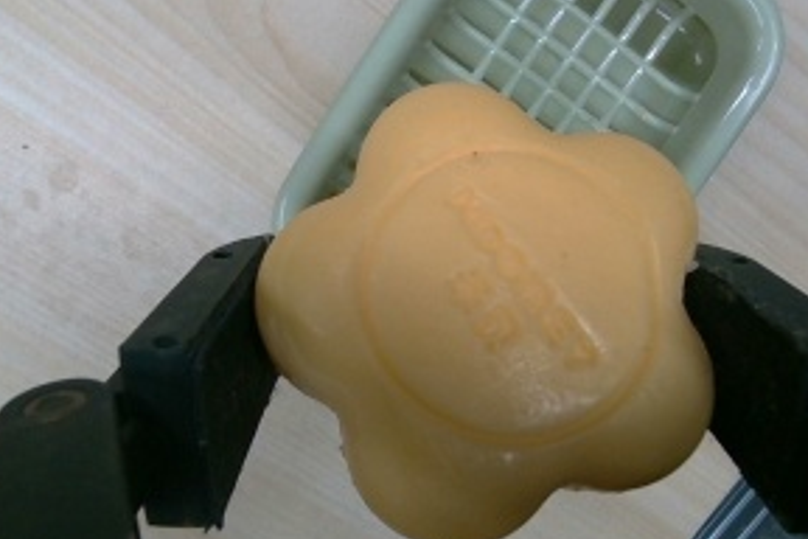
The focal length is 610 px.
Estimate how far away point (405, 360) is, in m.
0.07
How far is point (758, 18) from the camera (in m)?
0.15
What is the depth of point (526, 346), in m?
0.07
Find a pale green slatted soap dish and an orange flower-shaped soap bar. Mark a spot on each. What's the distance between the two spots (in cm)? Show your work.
Pale green slatted soap dish: pixel (582, 7), depth ≈ 16.5 cm
Orange flower-shaped soap bar: pixel (472, 318), depth ≈ 7.1 cm
Gap across the image ≈ 8.2 cm
Depth gap = 16.5 − 7.1 = 9.4 cm
Total distance = √(gap across the image² + depth gap²) = √(8.2² + 9.4²) = 12.5 cm
